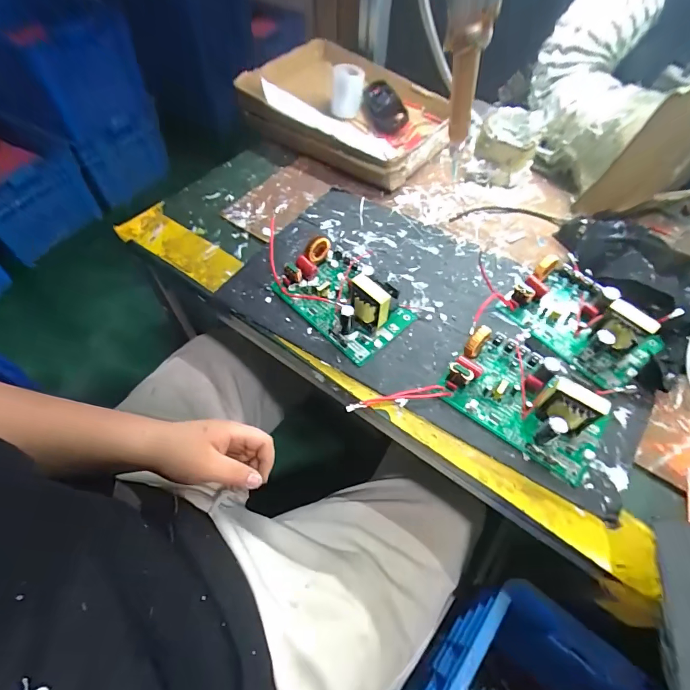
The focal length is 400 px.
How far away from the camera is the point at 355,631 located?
0.38 meters

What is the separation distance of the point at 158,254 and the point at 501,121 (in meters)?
0.49

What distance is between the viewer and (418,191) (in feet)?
1.85

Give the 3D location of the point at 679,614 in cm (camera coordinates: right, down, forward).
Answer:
(23.5, 18.9, 27.9)

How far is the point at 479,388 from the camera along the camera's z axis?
402mm

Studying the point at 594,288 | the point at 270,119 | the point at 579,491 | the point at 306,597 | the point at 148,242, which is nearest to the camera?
the point at 579,491

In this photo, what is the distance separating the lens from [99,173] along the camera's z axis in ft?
5.08

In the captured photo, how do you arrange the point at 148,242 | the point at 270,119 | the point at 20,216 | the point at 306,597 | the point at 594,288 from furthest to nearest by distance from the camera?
the point at 20,216 → the point at 270,119 → the point at 148,242 → the point at 594,288 → the point at 306,597

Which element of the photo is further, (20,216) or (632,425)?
(20,216)

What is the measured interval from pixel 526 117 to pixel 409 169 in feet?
0.55

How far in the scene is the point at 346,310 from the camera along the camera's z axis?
0.41 metres

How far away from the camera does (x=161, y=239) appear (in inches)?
20.75

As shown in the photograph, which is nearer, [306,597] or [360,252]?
[306,597]

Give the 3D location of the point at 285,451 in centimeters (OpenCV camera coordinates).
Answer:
(-16.9, 30.4, 113.4)

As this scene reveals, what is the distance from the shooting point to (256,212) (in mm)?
563

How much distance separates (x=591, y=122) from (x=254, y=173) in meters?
0.47

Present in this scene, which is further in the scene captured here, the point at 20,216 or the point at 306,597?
the point at 20,216

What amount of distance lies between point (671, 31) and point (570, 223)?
0.26m

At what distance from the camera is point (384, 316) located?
42.7cm

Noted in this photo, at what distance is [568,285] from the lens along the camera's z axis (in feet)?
1.53

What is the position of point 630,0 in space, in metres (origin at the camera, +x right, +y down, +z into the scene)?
(0.322, -0.388, 0.448)

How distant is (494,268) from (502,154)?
0.562 ft

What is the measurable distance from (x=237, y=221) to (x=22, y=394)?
1.041 ft
